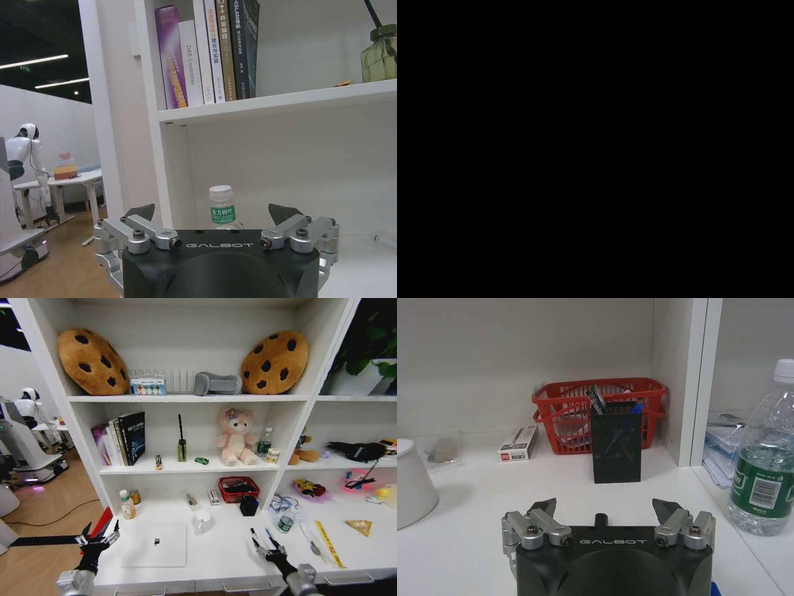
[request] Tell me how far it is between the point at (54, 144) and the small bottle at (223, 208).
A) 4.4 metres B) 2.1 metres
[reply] A
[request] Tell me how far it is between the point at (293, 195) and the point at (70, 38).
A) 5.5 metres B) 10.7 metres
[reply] A
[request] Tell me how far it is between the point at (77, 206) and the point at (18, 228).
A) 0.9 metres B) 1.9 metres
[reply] B
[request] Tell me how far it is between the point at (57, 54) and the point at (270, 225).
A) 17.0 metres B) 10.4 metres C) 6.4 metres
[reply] C
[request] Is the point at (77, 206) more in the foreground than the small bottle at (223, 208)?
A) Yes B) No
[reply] B
